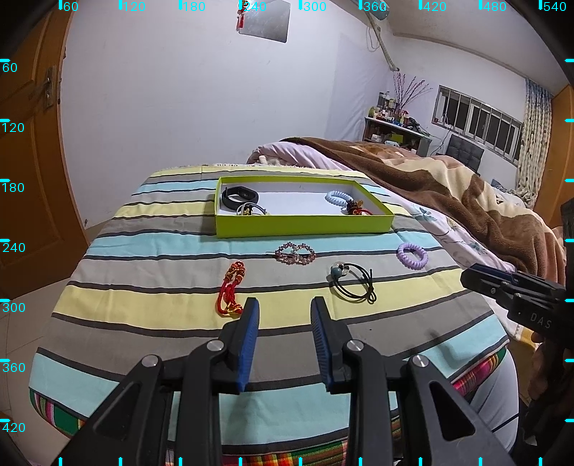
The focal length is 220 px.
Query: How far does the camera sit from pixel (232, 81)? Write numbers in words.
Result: one thousand seventy-nine millimetres
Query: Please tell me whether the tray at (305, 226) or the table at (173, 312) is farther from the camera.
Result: the tray
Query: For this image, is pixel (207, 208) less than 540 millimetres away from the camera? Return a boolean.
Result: true
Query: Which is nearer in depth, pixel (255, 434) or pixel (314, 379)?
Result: pixel (255, 434)
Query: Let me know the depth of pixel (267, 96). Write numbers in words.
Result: one thousand two hundred eighty-six millimetres
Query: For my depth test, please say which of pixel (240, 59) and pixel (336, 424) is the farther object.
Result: pixel (240, 59)
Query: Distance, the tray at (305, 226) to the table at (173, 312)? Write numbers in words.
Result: one hundred ninety-eight millimetres
